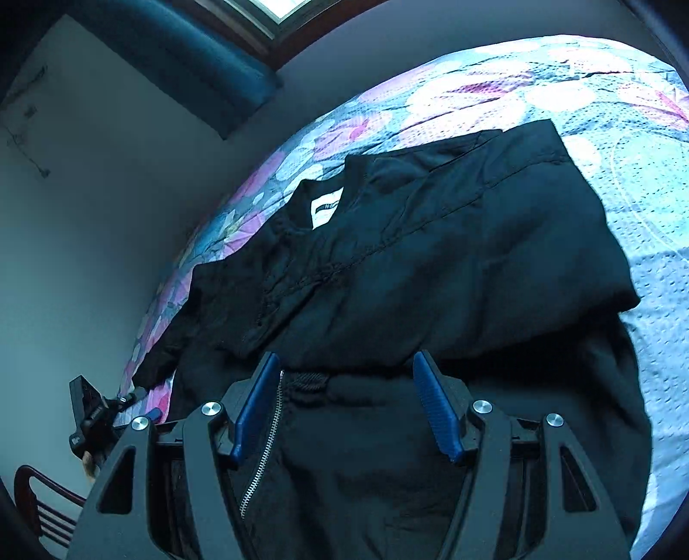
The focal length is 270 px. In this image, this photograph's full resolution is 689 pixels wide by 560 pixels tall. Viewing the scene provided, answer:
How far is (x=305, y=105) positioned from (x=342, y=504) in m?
0.873

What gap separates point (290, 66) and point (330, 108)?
0.188m

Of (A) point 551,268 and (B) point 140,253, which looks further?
(B) point 140,253

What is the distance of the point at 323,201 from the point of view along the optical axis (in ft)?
1.044

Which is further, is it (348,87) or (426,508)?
(348,87)

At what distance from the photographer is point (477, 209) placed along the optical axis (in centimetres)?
14.6

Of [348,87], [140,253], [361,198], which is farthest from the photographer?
[140,253]

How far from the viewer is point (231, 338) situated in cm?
27.0

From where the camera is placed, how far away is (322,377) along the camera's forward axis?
0.176m

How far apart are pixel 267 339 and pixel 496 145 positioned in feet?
0.852

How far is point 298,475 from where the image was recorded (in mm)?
138

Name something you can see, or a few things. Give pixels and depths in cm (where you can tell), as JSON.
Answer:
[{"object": "small black jacket", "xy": [452, 259], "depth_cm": 14.7}, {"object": "dark wooden chair", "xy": [48, 504]}, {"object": "white neck label", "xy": [325, 207], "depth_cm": 30.6}, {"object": "bedspread", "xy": [625, 108]}, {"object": "zip", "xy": [265, 453], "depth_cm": 16.5}, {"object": "grey wall", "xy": [108, 216]}]

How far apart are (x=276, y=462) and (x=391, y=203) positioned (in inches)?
9.07

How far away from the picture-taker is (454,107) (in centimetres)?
25.5

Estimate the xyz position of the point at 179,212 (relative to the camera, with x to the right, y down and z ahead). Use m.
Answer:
(-0.801, -0.369, 1.026)

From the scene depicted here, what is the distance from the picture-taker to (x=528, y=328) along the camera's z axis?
0.098 m

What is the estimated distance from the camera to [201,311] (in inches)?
13.97

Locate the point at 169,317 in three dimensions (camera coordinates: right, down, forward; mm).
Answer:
(-447, 67, 545)
